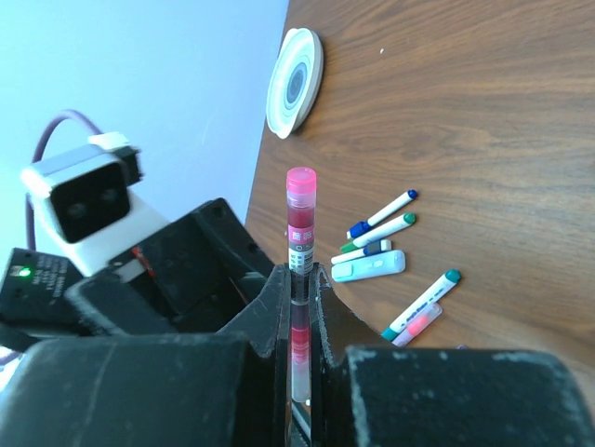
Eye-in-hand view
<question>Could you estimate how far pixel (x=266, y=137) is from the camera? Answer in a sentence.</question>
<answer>In camera coordinates, pixel (x=266, y=137) has a depth of 79 cm.</answer>
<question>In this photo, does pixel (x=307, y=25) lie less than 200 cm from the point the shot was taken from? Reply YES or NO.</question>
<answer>YES</answer>
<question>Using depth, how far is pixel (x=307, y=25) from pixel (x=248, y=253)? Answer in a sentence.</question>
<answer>In the real scene, pixel (x=307, y=25) and pixel (x=248, y=253) are separated by 61 cm, point to point.</answer>
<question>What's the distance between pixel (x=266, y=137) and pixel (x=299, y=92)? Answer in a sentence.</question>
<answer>Measured in 3D, the distance from pixel (x=266, y=137) to pixel (x=299, y=92) is 17 cm.</answer>
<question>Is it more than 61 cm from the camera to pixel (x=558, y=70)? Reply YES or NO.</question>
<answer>NO</answer>
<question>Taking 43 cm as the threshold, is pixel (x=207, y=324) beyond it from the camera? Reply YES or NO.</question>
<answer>NO</answer>
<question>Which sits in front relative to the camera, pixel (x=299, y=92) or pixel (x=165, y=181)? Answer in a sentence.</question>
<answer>The nearer to the camera, of pixel (x=299, y=92) and pixel (x=165, y=181), is pixel (x=299, y=92).</answer>
